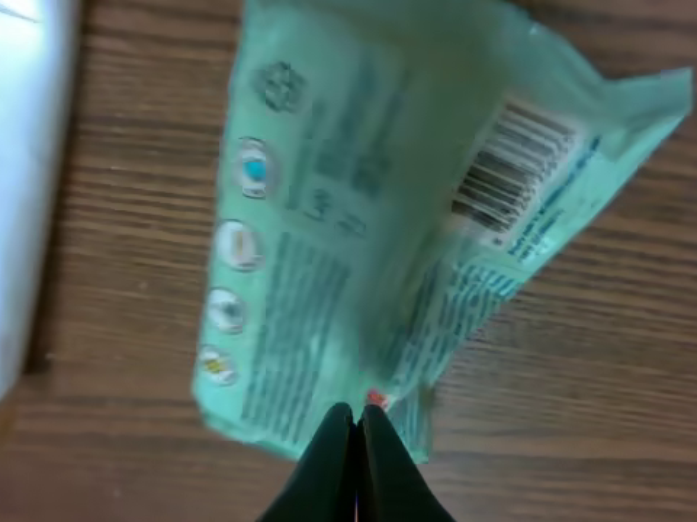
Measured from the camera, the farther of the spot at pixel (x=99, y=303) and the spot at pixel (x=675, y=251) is the spot at pixel (x=99, y=303).
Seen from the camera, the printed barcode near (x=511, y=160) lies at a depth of 98 mm.
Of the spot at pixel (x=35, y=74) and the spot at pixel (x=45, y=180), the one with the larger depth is the spot at pixel (x=45, y=180).
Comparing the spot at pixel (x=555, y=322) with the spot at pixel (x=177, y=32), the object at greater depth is the spot at pixel (x=555, y=322).
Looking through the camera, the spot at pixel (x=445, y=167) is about 101 mm away.
